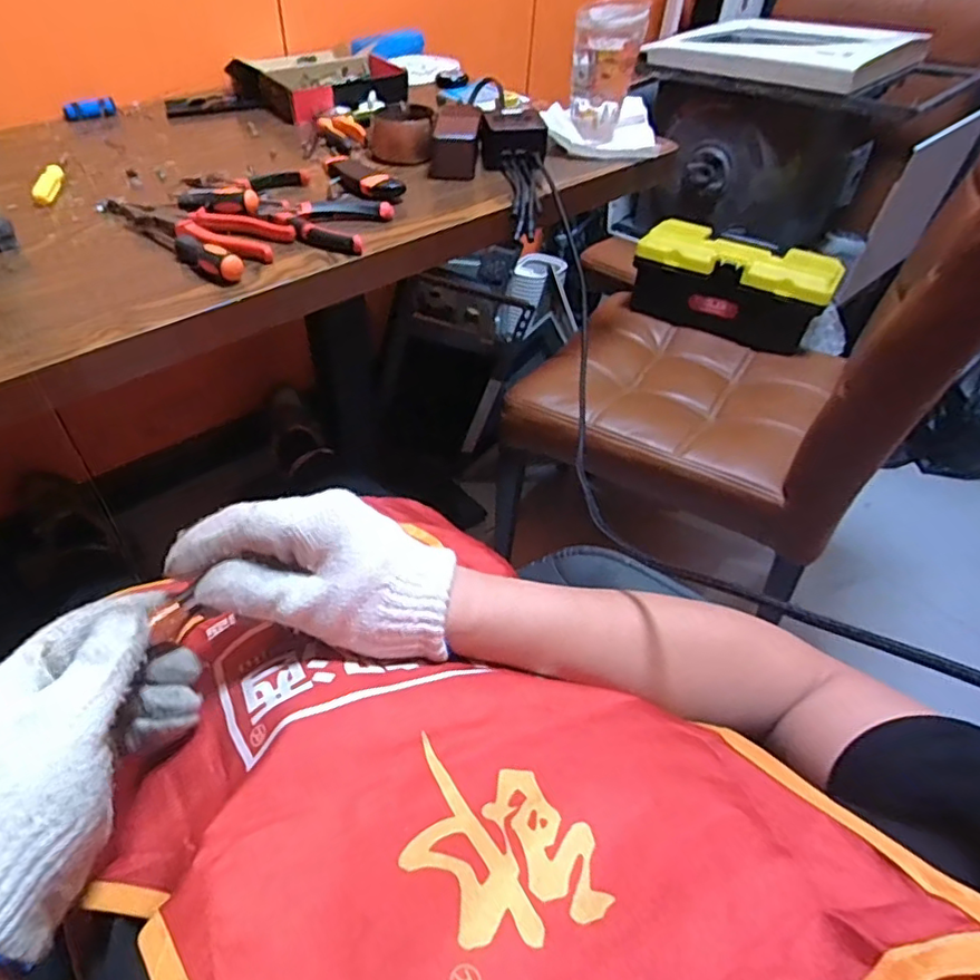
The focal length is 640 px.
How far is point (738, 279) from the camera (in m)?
1.001
